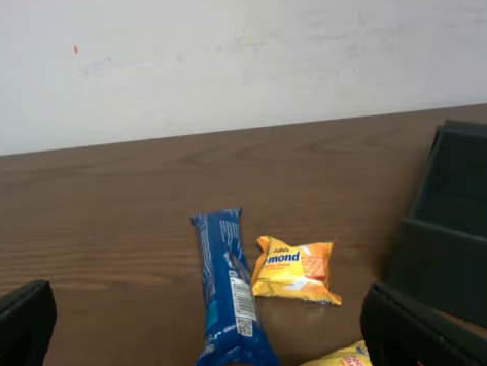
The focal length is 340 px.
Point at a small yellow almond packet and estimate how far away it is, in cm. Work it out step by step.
Pixel: (292, 271)
Edge pixels: (255, 266), (329, 273)
Size in pixels = sqrt((329 - 255)**2 + (273 - 266)**2) = 74 px
Real size ~ 6.1 cm
Distance = focal length * real size / size in pixels = 340 * 6.1 / 74 = 28.0 cm
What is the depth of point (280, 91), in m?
0.581
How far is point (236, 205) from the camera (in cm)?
40.9
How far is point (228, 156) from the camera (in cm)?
52.4
